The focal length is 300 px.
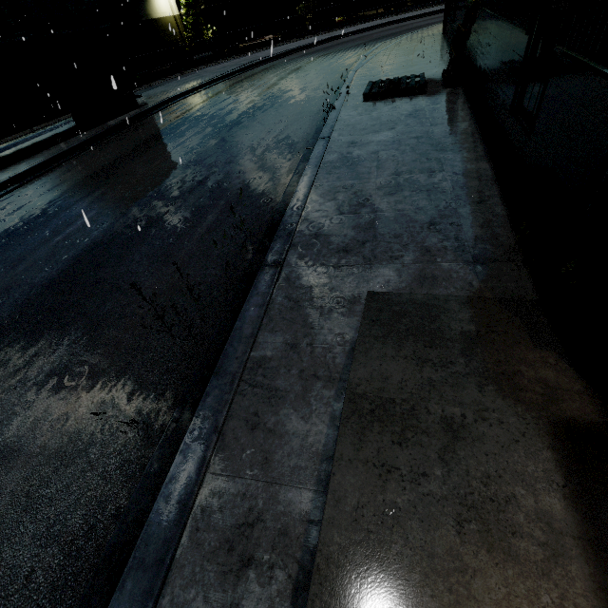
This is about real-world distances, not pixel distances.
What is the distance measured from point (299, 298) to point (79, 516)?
3005mm

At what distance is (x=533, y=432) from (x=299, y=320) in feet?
7.63

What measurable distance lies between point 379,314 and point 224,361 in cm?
178

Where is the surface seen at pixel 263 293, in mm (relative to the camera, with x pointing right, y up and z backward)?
(-535, 145, -4031)

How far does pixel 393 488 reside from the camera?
2041mm

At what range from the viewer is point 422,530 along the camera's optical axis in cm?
186

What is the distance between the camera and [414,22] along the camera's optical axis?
2877 cm

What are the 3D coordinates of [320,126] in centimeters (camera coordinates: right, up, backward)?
(53, 566, -971)

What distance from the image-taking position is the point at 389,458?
7.14ft

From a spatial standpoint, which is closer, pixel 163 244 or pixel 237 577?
pixel 237 577

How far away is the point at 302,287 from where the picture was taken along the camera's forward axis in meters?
4.02

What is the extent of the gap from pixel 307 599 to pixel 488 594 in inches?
38.8

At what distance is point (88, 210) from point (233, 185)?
403 centimetres

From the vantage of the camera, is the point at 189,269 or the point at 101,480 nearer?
the point at 101,480

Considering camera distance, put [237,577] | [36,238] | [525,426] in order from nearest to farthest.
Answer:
[237,577] < [525,426] < [36,238]

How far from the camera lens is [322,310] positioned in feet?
12.0

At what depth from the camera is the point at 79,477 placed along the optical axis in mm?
2980

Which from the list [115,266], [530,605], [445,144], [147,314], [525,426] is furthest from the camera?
[445,144]

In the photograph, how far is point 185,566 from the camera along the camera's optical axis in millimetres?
2121

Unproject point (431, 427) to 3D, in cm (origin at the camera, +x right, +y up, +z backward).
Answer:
(96, -93, -227)

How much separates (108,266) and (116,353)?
2.51 meters

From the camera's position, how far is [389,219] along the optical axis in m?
4.81
